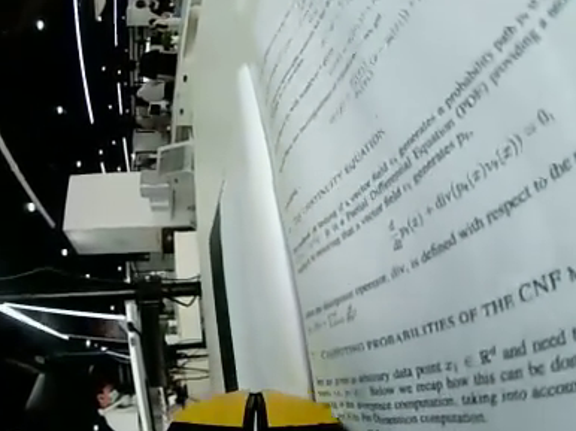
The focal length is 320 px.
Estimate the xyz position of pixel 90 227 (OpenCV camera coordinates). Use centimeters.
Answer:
(-274.4, 9.7, 378.9)

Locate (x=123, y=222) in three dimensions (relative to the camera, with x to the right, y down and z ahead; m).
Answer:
(-2.247, 0.055, 3.909)

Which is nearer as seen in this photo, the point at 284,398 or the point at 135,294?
the point at 284,398

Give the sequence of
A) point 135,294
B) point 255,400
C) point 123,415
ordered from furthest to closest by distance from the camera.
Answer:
point 123,415
point 135,294
point 255,400

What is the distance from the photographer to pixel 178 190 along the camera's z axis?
11.731 feet

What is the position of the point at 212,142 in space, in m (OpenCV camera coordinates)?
(-0.088, -0.090, 0.366)

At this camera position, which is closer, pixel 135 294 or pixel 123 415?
pixel 135 294

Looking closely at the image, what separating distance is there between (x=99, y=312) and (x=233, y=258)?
0.39 meters

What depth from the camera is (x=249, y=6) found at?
19.5 cm

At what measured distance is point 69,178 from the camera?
13.495 feet

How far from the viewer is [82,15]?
3571 millimetres

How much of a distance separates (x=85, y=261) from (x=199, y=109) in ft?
16.66

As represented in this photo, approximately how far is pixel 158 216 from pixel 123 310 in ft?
12.59

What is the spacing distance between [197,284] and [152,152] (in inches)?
181.08

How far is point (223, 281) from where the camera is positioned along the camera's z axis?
0.981 ft

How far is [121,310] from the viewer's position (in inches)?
19.16

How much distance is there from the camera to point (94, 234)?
154.10 inches

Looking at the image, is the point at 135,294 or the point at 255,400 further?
the point at 135,294

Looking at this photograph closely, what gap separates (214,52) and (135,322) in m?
0.44

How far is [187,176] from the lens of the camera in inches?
131.13

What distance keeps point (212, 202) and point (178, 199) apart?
361.3 centimetres

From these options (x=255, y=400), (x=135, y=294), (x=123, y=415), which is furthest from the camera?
(x=123, y=415)

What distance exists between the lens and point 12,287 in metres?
0.39
